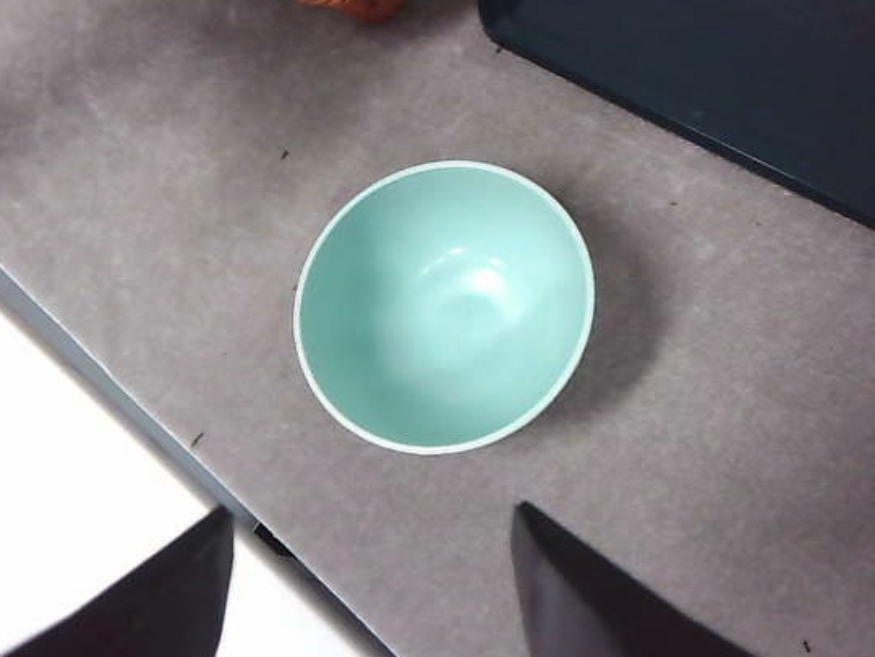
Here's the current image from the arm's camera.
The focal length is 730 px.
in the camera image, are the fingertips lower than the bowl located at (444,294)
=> Yes.
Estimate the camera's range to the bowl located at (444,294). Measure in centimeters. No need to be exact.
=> The camera sees the bowl at a depth of 34 cm.
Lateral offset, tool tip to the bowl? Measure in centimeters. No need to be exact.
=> The horizontal offset in the image from the tool tip to the bowl is 3 cm right.
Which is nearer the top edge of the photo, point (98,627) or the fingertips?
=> The fingertips are closer to the top edge than point (98,627).
